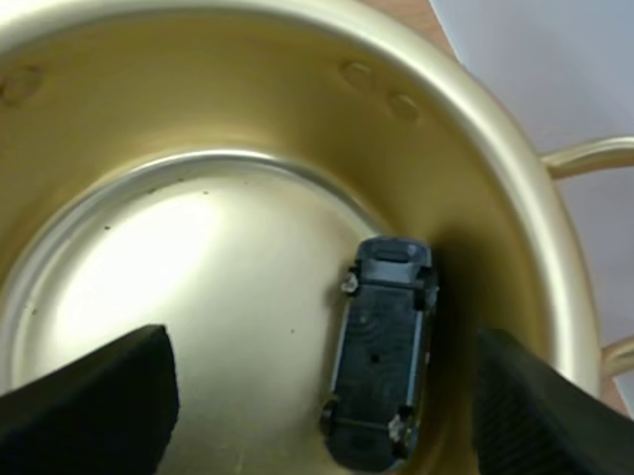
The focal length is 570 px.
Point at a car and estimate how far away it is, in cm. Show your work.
Pixel: (384, 351)
Opposite edges: (362, 472), (397, 238)
Apparent span = √((397 − 362)² + (472 − 238)²) = 237 px
Physical span ≈ 6.6 cm
Distance = focal length × physical span / apparent span = 570 × 6.6 / 237 = 15.9 cm
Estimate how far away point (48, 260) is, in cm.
16.2
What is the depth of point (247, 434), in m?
0.165
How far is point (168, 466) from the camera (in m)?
0.157
